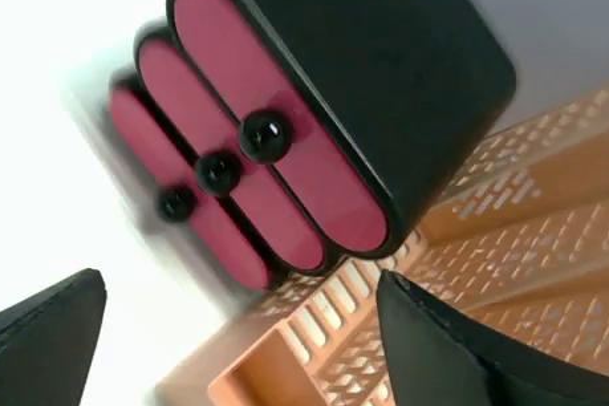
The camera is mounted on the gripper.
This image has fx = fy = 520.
lateral gap to the black round knob seen at [266, 138] ... Right by 8mm
